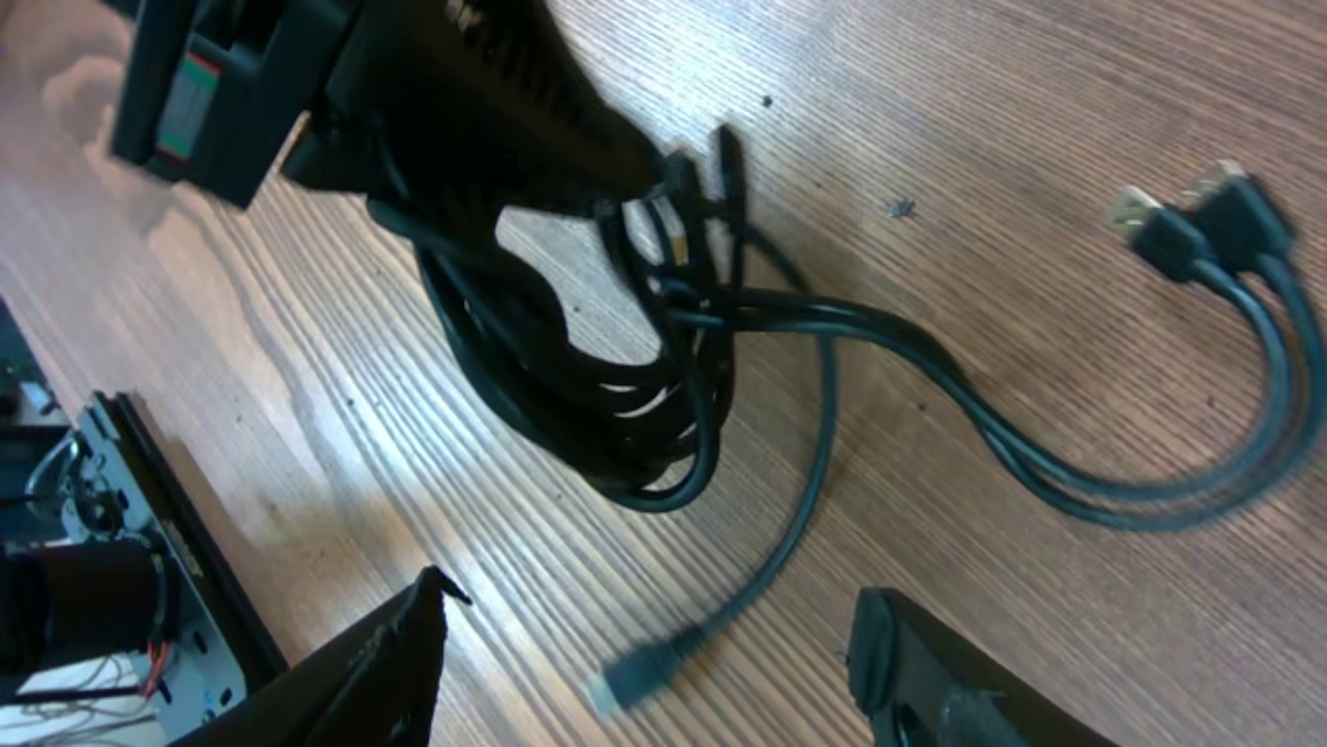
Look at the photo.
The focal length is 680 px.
Work out how long the plug @ (1149,225) is. Report lengths in inches.
1.4 inches

Camera-to-plug @ (1149,225) range? Report lengths in inches.
8.6 inches

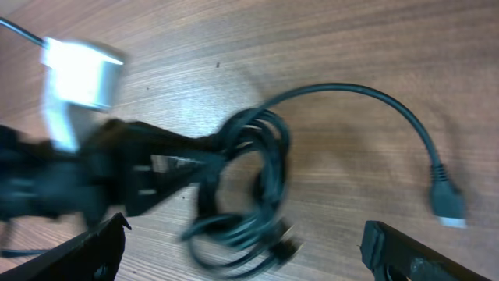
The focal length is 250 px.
Camera-to-plug @ (446,196) range? Report lengths in inches.
7.8 inches

